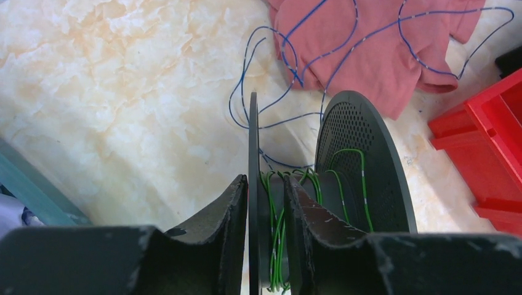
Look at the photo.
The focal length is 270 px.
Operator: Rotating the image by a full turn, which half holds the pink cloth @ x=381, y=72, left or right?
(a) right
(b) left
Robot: (a) right
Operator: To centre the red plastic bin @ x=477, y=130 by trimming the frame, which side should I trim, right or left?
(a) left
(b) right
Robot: (a) left
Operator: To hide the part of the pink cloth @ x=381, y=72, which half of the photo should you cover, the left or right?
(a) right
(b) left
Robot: (a) right
